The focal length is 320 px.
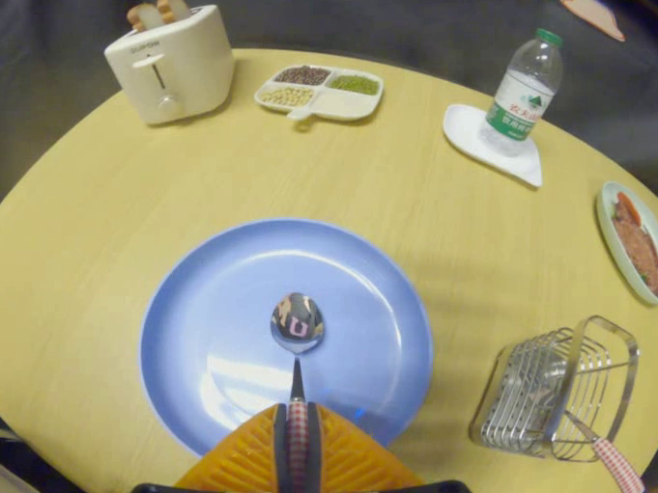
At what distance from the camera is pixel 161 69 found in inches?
11.14

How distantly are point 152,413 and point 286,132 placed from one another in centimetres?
36.5

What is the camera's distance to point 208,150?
343mm

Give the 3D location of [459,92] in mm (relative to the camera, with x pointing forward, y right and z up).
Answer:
(447, 225, 308)

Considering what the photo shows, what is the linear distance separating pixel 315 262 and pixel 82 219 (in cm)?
28.2

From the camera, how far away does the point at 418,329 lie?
21.0cm

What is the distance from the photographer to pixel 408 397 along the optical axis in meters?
0.185

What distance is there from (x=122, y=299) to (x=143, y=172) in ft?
0.608

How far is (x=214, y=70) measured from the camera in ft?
1.109

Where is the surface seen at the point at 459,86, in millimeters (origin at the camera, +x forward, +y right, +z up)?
(461, 236, 335)

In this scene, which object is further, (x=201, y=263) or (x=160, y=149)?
(x=160, y=149)

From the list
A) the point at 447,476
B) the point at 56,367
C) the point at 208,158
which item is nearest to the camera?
the point at 447,476

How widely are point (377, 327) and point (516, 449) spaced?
0.148 meters

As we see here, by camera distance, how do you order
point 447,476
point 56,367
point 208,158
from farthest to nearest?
point 208,158 > point 56,367 > point 447,476

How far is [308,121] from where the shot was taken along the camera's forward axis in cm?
37.4

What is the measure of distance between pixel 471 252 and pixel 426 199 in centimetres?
7.6

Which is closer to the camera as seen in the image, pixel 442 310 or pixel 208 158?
pixel 442 310

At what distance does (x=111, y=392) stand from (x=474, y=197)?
0.414 meters

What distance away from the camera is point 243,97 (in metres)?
0.410

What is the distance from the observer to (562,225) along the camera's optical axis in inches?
11.97

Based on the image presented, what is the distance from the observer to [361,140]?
35.5cm

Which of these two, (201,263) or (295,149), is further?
(295,149)

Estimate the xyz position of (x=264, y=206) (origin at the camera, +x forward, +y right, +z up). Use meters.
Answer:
(0.297, -0.061, 0.044)
